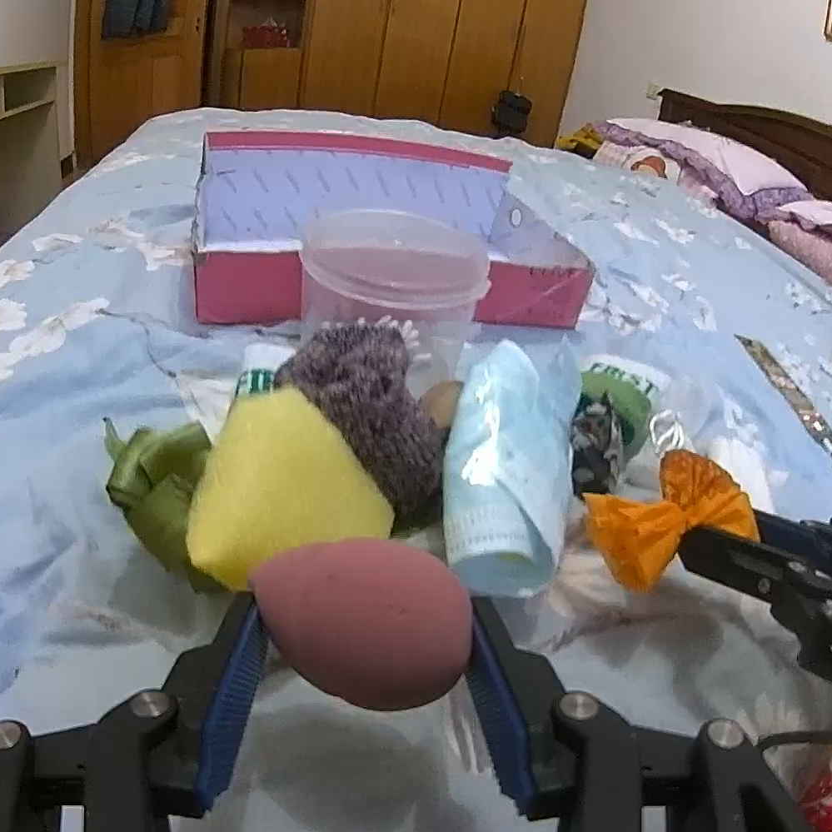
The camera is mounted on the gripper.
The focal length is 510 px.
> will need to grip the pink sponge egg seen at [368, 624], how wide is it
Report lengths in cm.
approx. 4.3 centimetres
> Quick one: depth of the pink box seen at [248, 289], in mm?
approx. 278 millimetres
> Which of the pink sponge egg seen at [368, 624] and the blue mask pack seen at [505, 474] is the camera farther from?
the blue mask pack
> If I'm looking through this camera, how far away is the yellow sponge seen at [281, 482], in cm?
approx. 14.3 centimetres
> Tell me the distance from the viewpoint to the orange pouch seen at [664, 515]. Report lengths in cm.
approx. 16.1 centimetres
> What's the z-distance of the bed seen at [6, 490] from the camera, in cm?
approx. 19.2 centimetres
